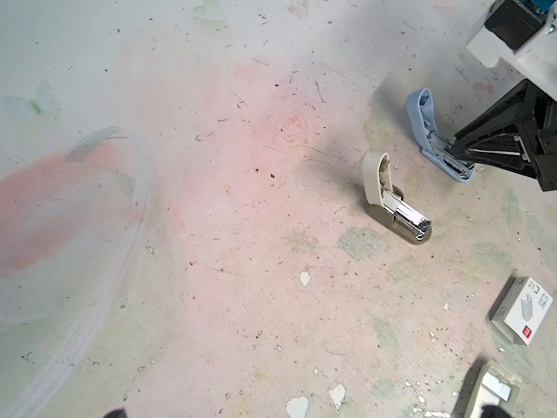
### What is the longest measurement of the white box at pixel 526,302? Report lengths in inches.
2.3

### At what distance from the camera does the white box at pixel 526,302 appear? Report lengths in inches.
14.0

